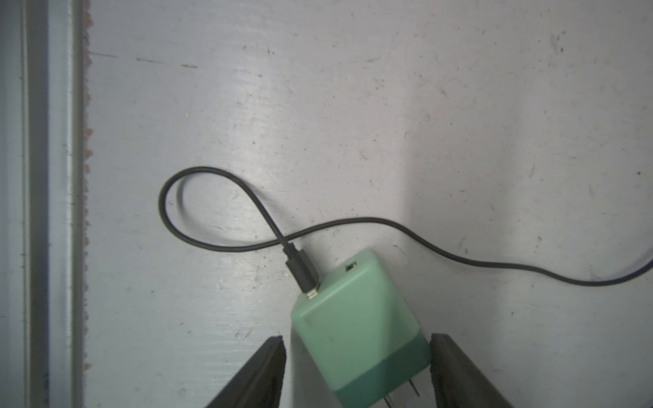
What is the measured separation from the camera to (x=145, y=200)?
101 millimetres

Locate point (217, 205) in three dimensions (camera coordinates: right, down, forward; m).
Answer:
(-0.054, -0.002, 0.103)

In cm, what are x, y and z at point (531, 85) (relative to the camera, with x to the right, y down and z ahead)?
(9.6, -5.8, 11.2)

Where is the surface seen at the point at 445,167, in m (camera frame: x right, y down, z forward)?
(0.052, -0.019, 0.111)

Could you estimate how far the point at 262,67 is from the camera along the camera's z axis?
3.98 inches

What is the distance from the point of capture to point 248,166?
10.3cm

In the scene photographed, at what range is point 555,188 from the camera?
11.6 cm

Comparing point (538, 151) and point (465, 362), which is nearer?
point (465, 362)

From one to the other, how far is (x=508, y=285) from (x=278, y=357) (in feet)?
0.38

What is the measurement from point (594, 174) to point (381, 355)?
0.14 m

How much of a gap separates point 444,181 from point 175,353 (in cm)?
14.8

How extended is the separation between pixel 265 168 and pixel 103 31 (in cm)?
8.3

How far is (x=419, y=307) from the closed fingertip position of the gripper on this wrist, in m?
0.04

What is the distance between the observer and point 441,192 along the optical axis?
11.1 cm

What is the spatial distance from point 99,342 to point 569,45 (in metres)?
0.26

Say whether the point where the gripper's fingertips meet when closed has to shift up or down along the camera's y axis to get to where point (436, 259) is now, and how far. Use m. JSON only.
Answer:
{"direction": "up", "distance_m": 0.028}

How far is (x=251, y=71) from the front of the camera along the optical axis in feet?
0.33

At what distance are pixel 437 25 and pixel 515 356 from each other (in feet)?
0.53

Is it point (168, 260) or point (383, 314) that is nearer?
point (383, 314)

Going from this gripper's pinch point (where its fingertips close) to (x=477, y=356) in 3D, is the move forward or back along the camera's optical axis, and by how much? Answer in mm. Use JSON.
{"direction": "forward", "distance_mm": 24}

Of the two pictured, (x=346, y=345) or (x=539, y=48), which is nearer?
(x=346, y=345)

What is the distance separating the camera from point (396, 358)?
8.2 cm

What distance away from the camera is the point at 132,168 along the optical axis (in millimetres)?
99

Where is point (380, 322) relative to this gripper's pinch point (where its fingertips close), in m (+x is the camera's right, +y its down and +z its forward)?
(0.011, -0.013, -0.013)

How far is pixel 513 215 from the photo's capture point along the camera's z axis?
0.12m
